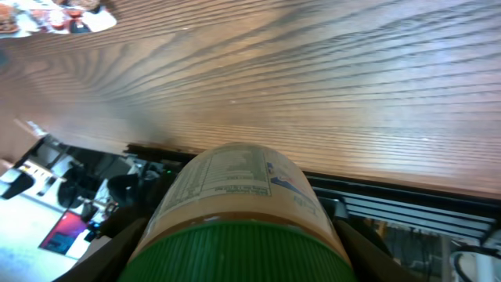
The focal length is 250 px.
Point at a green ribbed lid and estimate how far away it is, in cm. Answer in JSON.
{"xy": [230, 251], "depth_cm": 6.0}
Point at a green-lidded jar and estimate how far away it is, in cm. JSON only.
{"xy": [240, 228], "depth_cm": 6.5}
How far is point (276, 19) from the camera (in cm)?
16.4
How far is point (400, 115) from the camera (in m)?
0.186
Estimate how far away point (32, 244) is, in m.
3.268
